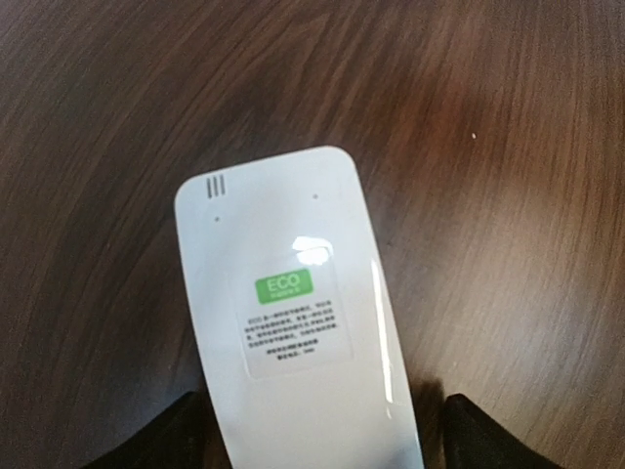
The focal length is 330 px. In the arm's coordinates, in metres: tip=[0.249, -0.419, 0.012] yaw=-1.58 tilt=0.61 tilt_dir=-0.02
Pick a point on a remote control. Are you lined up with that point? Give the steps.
Remote control: at (293, 322)
Spot straight below the gripper: (324, 414)
Offset right in the image ≈ -0.008 m
Offset up in the image ≈ 0.031 m
Image right, in the arm's axes = (cos(yaw), sin(yaw)) = (cos(-1.58), sin(-1.58)) = (-0.009, -1.000)
Image up, in the arm's axes = (-sin(yaw), cos(yaw)) = (1.000, -0.009)
Move = offset right × image right + offset up × image up = -0.008 × (-0.009, -1.000) + 0.031 × (1.000, -0.009) = (0.031, 0.008) m
Target = tip + move = (0.249, -0.419) + (0.031, 0.008) = (0.280, -0.411) m
Length of the move = √(0.031² + 0.008²) = 0.032 m
Lined up (within 0.02 m)? 0.032 ≥ 0.02, so no
